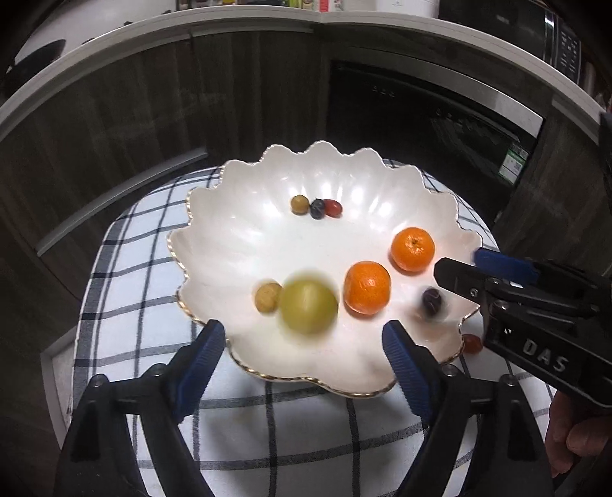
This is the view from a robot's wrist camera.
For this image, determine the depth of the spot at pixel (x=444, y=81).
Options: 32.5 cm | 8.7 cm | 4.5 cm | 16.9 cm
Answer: 32.5 cm
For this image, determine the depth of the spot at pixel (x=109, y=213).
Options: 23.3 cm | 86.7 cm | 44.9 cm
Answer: 44.9 cm
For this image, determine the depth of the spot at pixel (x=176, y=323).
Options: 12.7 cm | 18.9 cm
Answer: 18.9 cm
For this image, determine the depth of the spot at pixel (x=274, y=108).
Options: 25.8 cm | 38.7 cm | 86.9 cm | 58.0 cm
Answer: 58.0 cm
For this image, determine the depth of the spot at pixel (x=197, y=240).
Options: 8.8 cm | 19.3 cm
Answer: 19.3 cm
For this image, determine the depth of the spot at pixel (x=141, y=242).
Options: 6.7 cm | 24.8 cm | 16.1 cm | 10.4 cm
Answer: 24.8 cm
